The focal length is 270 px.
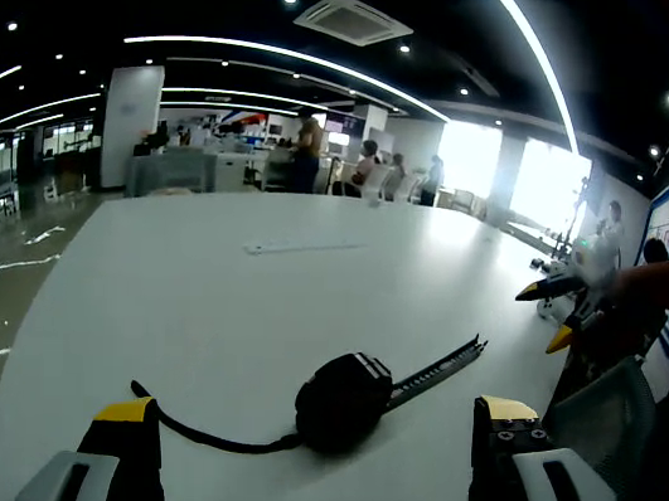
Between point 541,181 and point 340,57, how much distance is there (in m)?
4.178

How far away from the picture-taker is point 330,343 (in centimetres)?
33.4

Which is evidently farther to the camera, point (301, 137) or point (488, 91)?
point (488, 91)

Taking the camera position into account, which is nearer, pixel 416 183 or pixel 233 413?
pixel 233 413

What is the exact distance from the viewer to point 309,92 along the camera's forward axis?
6200 millimetres

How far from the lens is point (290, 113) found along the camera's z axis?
5.897 metres

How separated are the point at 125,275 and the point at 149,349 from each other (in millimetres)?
208

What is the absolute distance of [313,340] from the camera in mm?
331

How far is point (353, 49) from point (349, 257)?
450.5cm

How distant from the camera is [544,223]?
3646 millimetres

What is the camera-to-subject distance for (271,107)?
5.862m

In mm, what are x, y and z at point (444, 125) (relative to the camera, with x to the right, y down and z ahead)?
(2523, -2945, 5342)

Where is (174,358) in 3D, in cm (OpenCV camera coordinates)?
(-18.3, 11.9, 24.8)

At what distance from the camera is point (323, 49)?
3602mm

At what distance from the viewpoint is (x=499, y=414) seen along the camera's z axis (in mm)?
75

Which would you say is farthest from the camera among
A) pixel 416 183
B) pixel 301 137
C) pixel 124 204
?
pixel 416 183

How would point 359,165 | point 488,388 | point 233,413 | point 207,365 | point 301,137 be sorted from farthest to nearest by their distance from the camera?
point 359,165 → point 301,137 → point 488,388 → point 207,365 → point 233,413

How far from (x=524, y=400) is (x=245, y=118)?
22.351 ft

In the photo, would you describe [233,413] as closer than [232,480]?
No

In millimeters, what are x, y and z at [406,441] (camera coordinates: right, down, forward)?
(73, 187, 208)

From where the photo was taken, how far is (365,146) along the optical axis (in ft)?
10.865

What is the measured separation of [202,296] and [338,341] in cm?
21.6

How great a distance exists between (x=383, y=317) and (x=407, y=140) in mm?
6742
